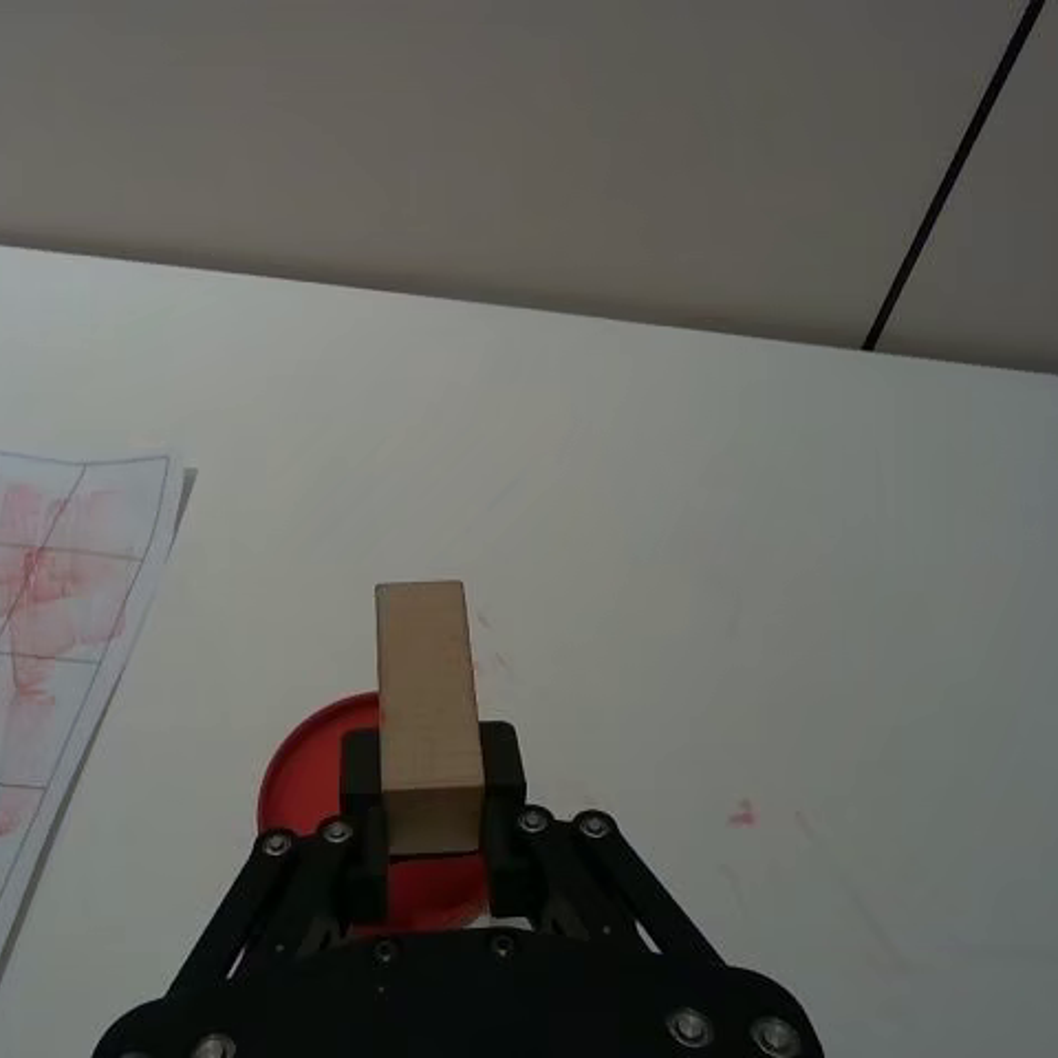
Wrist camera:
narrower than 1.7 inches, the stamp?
yes
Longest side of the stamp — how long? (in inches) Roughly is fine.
~2 inches
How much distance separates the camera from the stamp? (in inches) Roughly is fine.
~6 inches
